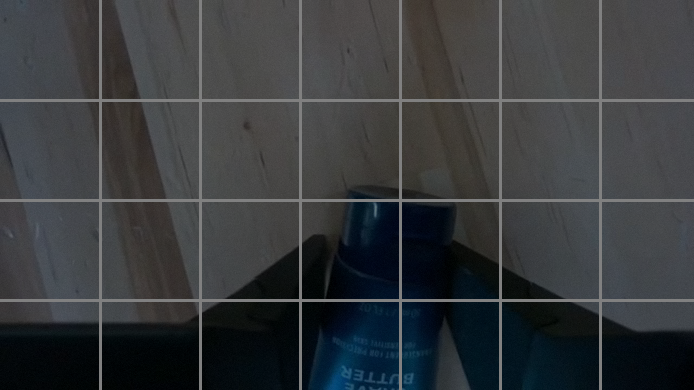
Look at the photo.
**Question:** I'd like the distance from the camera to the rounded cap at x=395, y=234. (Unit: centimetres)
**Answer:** 8.7 centimetres

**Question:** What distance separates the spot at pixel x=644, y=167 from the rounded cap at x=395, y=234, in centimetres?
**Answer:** 8.4 centimetres

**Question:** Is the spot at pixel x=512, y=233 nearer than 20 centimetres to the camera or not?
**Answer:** yes

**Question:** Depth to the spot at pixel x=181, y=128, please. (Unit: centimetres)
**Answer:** 10.4 centimetres

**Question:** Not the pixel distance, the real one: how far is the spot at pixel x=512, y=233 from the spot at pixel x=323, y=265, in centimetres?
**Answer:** 5.8 centimetres

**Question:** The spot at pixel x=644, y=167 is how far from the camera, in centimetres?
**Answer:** 10.7 centimetres

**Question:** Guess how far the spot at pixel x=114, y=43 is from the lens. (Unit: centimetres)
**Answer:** 10.3 centimetres

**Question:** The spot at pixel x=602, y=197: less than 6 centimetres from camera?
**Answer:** no

